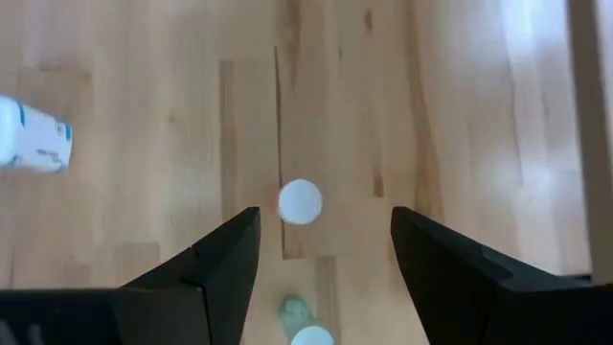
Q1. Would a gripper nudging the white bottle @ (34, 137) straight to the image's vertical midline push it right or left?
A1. right

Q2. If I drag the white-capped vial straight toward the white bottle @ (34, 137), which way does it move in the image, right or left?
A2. left

